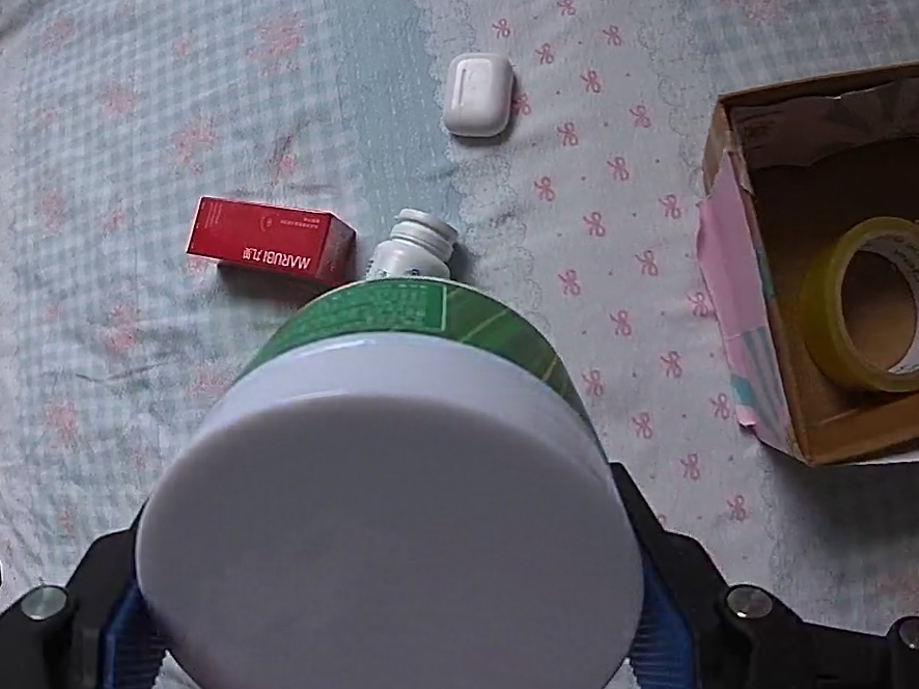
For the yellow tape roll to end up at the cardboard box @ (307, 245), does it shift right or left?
Left.

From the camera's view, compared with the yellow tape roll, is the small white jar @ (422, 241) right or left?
Left.

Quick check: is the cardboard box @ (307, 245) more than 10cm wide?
No.

